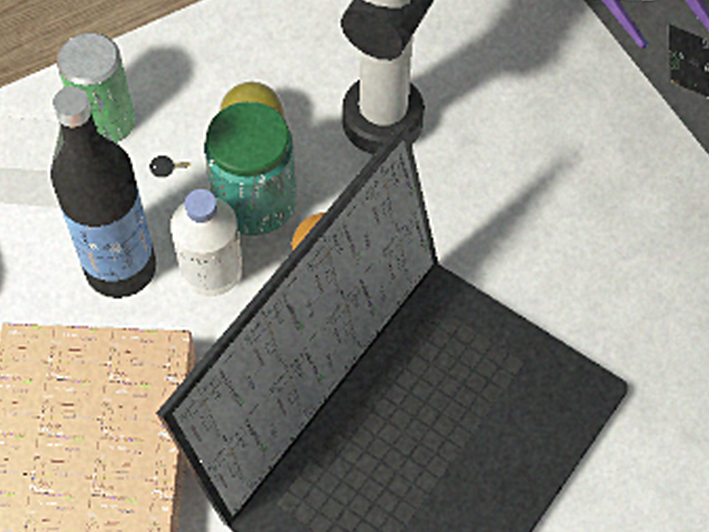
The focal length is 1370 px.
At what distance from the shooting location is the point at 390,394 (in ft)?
4.429

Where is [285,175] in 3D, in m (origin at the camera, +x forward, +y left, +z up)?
(1.370, 0.070, 0.091)

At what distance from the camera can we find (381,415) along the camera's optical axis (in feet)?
4.394

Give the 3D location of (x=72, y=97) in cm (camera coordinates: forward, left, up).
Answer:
(116.4, 24.1, 14.4)

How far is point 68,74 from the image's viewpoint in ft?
4.571

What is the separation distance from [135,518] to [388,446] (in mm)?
253

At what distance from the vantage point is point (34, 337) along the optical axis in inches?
52.31

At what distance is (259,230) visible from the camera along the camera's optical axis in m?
1.432

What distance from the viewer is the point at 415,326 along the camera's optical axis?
1.385m

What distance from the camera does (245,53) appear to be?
155.8 cm

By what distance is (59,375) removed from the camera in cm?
131.0

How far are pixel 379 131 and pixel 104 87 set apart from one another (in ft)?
0.967

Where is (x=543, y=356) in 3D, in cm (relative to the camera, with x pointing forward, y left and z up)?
(137.2, -19.0, -9.1)

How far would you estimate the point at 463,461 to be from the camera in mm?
1319
